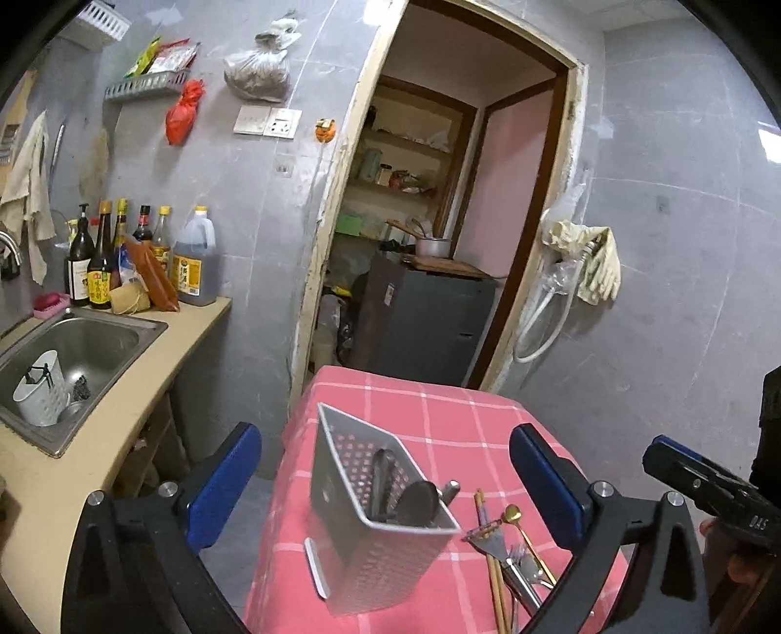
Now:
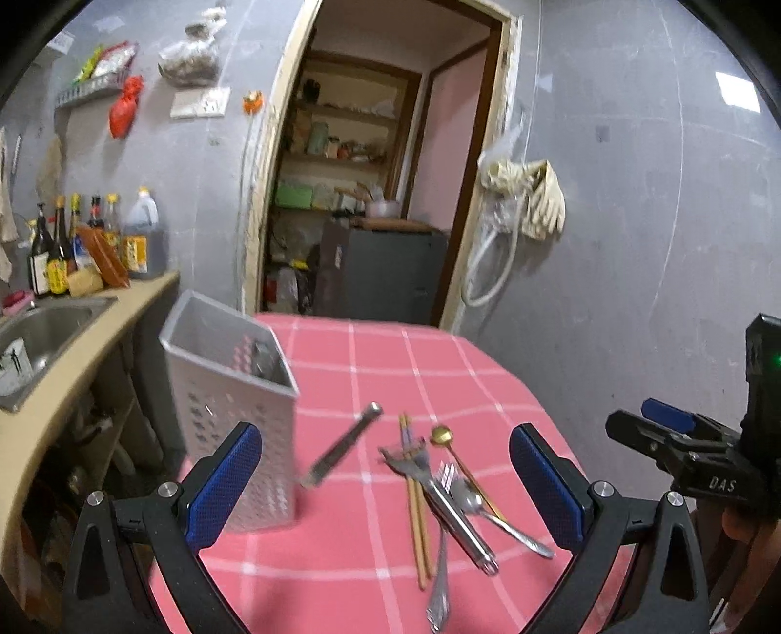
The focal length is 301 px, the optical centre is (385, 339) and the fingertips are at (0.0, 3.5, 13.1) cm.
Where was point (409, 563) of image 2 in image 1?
[493, 628]
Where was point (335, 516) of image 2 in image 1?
[431, 593]
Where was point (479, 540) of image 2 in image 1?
[538, 601]
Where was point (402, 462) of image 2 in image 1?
[483, 541]
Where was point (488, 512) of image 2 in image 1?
[546, 580]
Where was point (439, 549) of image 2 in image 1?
[512, 614]
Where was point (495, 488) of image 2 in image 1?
[552, 560]
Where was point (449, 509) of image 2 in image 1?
[521, 582]
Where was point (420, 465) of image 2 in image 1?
[498, 545]
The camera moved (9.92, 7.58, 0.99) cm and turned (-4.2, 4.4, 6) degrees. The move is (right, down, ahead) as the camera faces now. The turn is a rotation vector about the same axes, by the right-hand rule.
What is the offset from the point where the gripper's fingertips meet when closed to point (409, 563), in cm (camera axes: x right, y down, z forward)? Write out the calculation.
Match in image 1: (493, 628)
Lens distortion: too large to triangulate
Depth by eye ~ 19.5 cm
Right of the camera ~ 1.9 cm
Down from the camera ~ 18.3 cm
From the fingertips = (right, down, depth) - fingertips = (1.9, 18.3, 19.5) - (0.0, 3.5, 13.1) = (1.9, 14.8, 6.4) cm
Is that point where the fingertips would close? no
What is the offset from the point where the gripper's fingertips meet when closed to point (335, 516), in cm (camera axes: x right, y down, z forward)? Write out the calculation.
Match in image 1: (431, 593)
Lens distortion: too large to triangulate
Depth by eye ~ 23.0 cm
Right of the camera ~ -4.5 cm
Down from the camera ~ 15.7 cm
From the fingertips = (right, down, depth) - fingertips = (-4.5, 15.7, 23.0) - (0.0, 3.5, 13.1) = (-4.5, 12.2, 9.9) cm
Is that point where the fingertips would close? no
